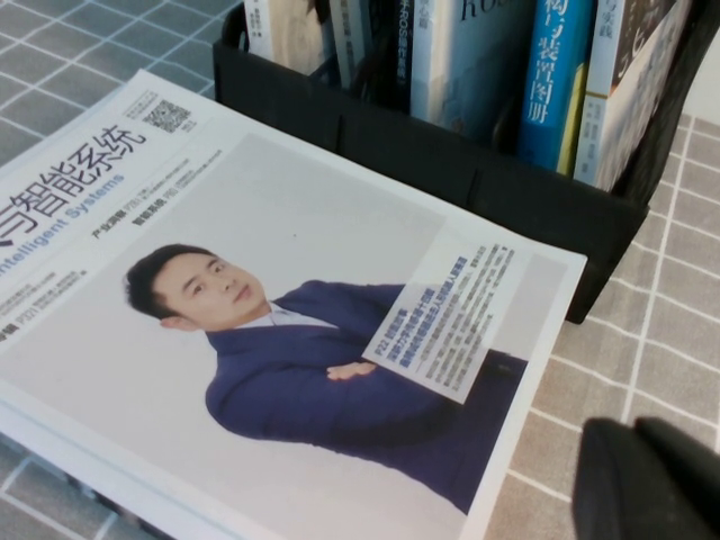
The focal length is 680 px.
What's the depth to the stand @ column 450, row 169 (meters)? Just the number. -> 0.364
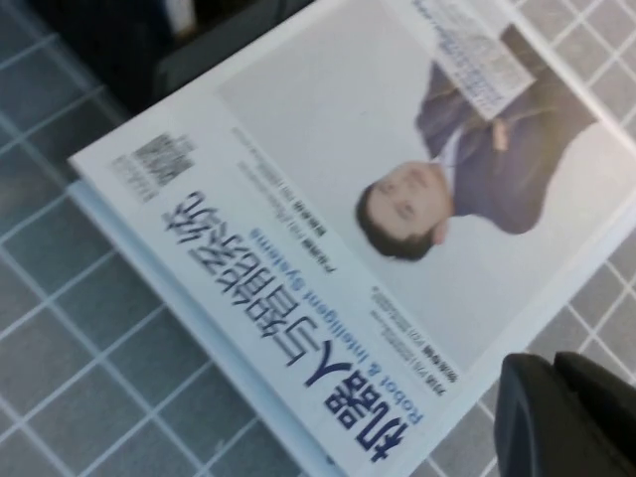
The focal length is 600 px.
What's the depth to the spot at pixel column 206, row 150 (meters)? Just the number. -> 0.307
